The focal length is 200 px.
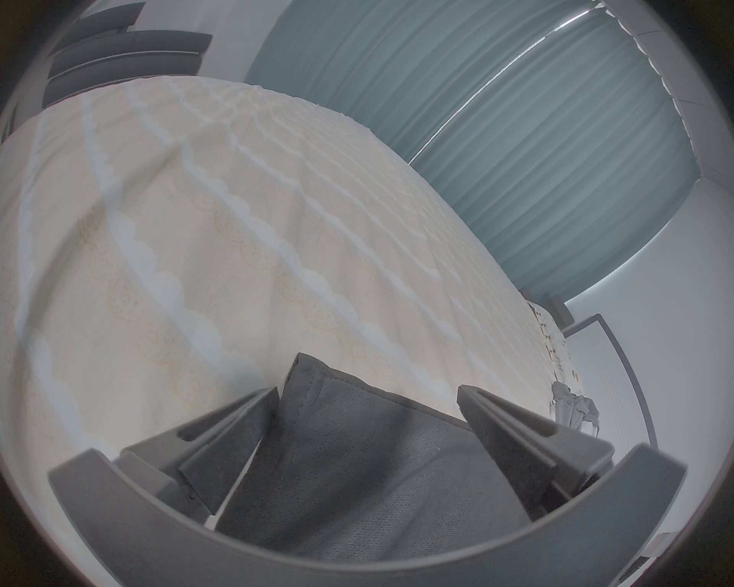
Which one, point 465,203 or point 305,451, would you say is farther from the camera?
point 465,203

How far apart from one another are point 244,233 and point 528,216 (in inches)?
62.72

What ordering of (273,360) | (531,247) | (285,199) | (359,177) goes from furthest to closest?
(531,247) > (359,177) > (285,199) > (273,360)

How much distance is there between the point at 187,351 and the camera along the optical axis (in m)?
0.070

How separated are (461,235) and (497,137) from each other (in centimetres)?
91.4

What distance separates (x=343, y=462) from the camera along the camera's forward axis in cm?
8.0

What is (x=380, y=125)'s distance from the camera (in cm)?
103.7

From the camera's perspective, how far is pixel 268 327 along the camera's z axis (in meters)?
0.102

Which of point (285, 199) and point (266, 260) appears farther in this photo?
point (285, 199)

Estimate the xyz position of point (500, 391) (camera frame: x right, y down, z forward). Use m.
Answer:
(0.196, 0.141, 0.235)

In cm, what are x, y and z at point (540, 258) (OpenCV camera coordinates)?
(132.9, -26.7, 119.2)

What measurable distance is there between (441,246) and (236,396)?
396 mm

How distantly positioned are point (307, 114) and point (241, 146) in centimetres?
38.2

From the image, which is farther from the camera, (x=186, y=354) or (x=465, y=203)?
(x=465, y=203)

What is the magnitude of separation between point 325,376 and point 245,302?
60mm

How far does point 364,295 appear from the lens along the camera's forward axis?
16.4 cm

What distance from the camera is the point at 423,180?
0.816 metres

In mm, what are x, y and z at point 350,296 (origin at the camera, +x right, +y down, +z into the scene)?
(-12, 2, 153)

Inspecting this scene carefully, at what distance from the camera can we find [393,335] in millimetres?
161

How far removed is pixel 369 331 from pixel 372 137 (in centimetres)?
93.4

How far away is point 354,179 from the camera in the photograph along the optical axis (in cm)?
29.6

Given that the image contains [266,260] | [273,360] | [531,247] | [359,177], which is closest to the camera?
[273,360]

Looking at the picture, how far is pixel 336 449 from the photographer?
0.269ft
